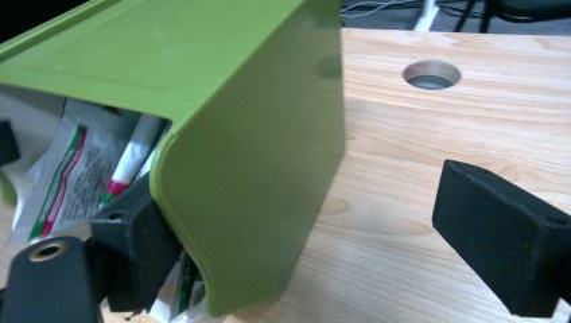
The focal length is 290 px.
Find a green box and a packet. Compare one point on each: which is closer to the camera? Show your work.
Green box: pixel (225, 65), depth ≈ 9.0 cm
Packet: pixel (80, 158), depth ≈ 14.4 cm
Comparison: 9.0 < 14.4
Answer: green box
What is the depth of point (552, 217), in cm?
6.1
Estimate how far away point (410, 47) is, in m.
0.31
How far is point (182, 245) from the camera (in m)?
0.08
